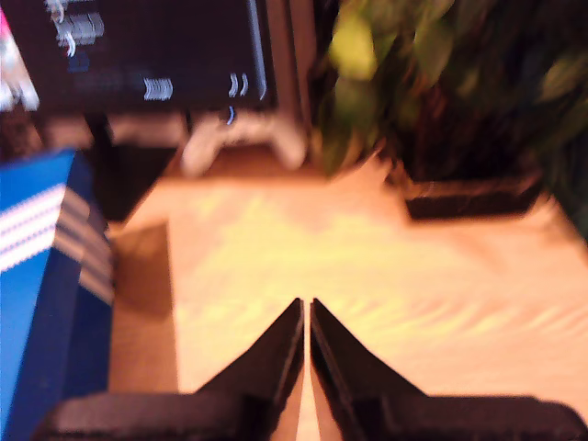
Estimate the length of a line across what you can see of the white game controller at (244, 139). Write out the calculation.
Physical span ~ 15.0 cm
Edge pixels: (187, 143), (303, 135)
Apparent span = sqrt((303 - 187)**2 + (143 - 135)**2) = 116 px
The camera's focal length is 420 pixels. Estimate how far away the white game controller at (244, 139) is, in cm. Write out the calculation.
Distance = focal length * physical span / apparent span = 420 * 15.0 / 116 = 54.3 cm
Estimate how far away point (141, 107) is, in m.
0.423
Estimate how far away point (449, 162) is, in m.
0.457
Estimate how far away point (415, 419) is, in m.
0.053
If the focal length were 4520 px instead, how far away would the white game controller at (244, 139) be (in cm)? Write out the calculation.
Distance = focal length * physical span / apparent span = 4520 * 15.0 / 116 = 584.5 cm
